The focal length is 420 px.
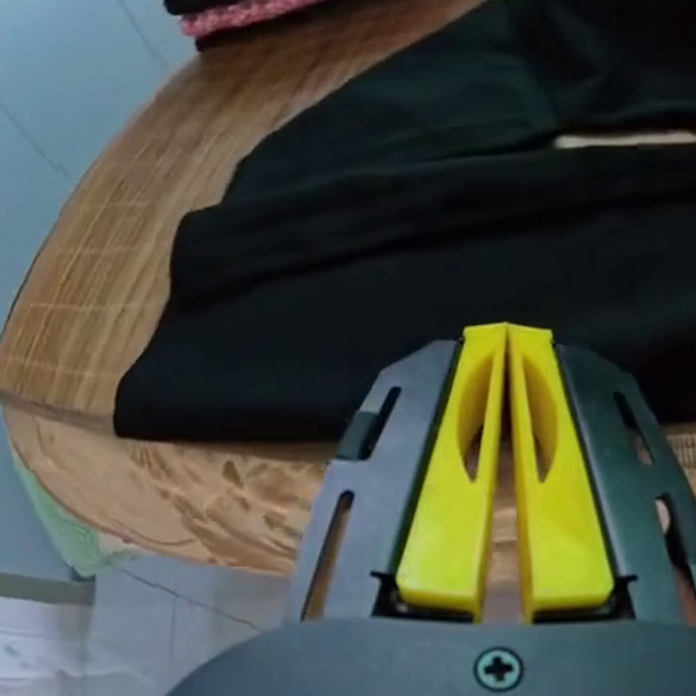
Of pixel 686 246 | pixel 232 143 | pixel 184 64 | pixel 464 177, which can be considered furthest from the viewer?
pixel 184 64

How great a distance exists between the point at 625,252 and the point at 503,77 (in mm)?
206

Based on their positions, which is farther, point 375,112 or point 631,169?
point 375,112

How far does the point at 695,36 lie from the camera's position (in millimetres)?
210

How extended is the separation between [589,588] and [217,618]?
3.161ft

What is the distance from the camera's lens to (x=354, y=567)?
67mm

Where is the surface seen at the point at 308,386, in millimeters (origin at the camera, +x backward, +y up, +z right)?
(-241, -21, -23)

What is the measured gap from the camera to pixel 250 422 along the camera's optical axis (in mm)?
247

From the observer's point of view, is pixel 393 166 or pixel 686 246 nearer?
pixel 686 246

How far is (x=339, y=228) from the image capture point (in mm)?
285

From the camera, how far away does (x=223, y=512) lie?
11.08 inches

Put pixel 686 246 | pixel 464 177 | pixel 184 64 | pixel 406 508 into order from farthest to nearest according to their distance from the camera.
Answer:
pixel 184 64
pixel 464 177
pixel 686 246
pixel 406 508

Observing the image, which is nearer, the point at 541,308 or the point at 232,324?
the point at 541,308

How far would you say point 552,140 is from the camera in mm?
251

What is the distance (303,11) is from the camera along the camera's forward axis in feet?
1.88

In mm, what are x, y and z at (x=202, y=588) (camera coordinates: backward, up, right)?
(-844, -503, -349)

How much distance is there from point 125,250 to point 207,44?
490mm

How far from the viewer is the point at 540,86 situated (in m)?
0.28

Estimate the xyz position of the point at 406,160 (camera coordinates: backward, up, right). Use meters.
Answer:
(-0.290, 0.135, 0.036)

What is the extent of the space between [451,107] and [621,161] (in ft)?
0.48

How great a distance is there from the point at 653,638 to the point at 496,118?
1.067 feet

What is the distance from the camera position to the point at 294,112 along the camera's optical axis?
0.42m

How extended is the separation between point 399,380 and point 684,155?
248 millimetres
